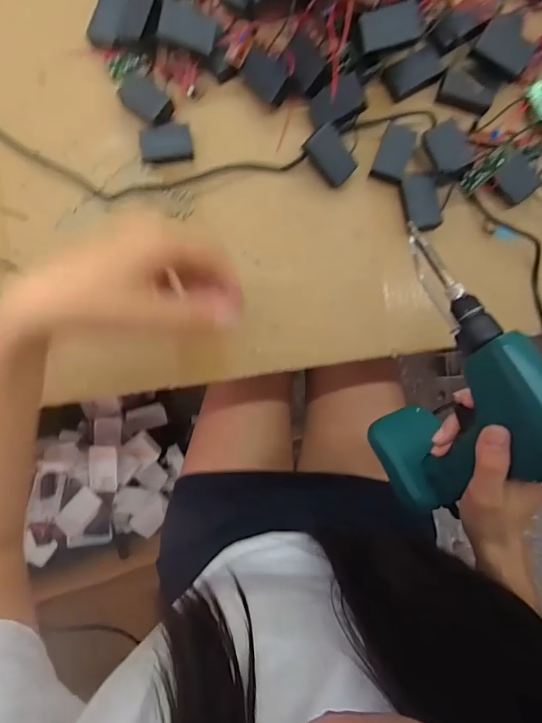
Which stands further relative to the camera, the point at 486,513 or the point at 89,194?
the point at 89,194

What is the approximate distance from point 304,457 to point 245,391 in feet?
0.402

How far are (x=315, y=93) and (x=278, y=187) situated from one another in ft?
0.286

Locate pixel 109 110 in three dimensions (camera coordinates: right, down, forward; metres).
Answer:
(-0.152, -0.235, 0.429)

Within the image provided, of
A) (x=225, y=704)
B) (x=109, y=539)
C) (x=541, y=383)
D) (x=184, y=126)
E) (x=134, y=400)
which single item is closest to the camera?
(x=225, y=704)

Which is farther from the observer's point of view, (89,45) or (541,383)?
(89,45)

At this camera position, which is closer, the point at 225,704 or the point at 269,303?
the point at 225,704

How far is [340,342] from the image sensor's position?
17.45 inches

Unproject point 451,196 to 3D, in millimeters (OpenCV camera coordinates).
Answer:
(166, -153, 442)

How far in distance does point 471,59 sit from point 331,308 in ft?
0.853

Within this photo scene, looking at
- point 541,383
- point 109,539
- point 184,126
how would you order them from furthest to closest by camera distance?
point 109,539, point 184,126, point 541,383

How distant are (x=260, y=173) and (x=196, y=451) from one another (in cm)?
34.6

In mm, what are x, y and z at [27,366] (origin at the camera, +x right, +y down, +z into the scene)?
(-158, 4, 288)

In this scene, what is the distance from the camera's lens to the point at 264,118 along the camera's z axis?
44.2 cm

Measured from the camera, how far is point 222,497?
0.596 meters

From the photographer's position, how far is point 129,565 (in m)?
0.923

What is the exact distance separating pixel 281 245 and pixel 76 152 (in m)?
0.213

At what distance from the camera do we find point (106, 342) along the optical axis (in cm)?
39.9

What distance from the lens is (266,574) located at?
0.369 m

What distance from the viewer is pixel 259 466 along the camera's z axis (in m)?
0.589

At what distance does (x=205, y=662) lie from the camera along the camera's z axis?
25.5 cm

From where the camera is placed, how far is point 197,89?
1.430ft

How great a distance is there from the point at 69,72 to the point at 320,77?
23.6 cm
